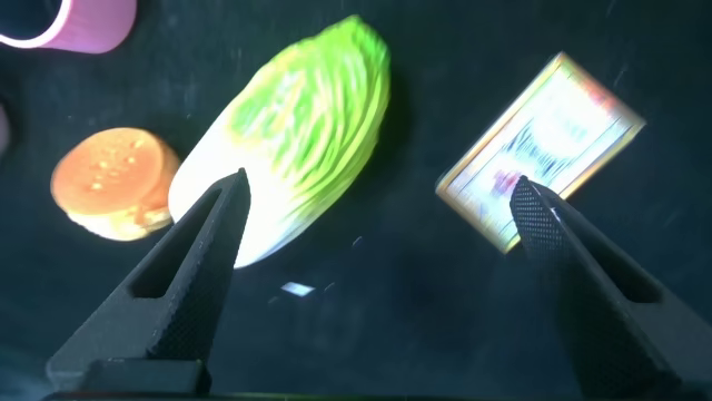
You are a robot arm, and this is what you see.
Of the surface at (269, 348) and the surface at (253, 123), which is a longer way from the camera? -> The surface at (269, 348).
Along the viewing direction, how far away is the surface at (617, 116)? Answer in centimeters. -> 19.9 centimetres.
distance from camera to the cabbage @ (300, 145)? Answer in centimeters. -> 19.3 centimetres.
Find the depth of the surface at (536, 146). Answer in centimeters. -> 21.0 centimetres.
